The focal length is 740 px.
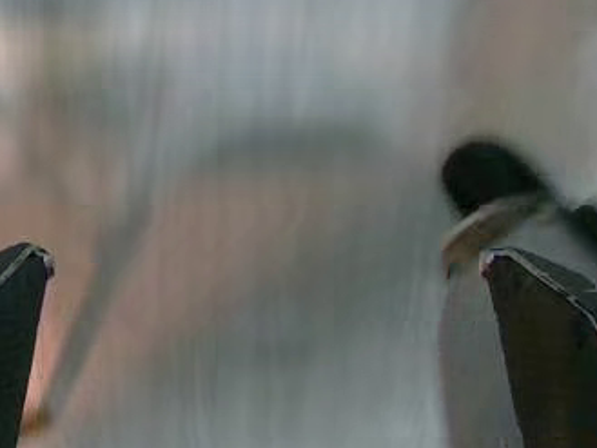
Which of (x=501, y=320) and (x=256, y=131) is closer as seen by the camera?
(x=501, y=320)

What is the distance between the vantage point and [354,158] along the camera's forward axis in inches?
24.44

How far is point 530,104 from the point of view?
0.59 m

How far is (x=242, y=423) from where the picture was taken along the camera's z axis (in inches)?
28.07

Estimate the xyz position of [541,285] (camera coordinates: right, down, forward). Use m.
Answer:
(0.032, 0.008, 0.101)

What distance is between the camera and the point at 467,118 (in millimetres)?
597

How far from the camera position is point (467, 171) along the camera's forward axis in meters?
0.58

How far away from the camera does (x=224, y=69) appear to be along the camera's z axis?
2.000ft

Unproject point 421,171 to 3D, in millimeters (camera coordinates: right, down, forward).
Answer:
(100, -44, 617)

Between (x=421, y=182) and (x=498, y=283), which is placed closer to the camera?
(x=498, y=283)

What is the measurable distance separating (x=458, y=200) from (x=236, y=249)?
0.19 m

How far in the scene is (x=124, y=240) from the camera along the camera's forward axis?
668 mm

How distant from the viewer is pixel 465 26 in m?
0.58

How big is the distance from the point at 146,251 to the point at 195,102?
5.73 inches

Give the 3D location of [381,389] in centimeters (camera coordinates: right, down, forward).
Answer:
(7.2, 14.4, 67.2)

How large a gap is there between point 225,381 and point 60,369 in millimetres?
166

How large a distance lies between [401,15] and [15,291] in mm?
536

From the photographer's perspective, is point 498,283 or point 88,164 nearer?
point 498,283

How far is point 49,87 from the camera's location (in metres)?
0.63

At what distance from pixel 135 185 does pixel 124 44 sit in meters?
0.12
